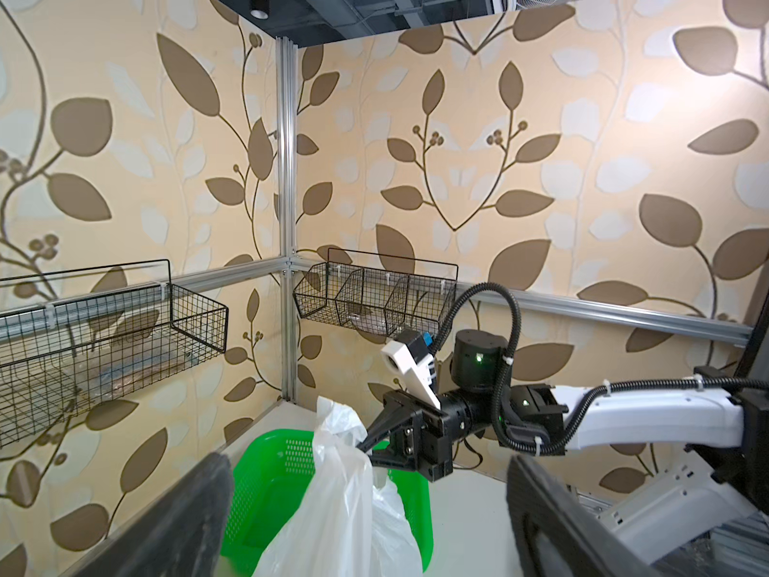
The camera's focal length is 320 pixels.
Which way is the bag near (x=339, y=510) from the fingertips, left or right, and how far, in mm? 19 mm to the left or so.
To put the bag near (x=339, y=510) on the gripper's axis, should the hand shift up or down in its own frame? It's down in the gripper's frame.
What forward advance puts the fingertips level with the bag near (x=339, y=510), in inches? 2.2 in in the pointing direction.
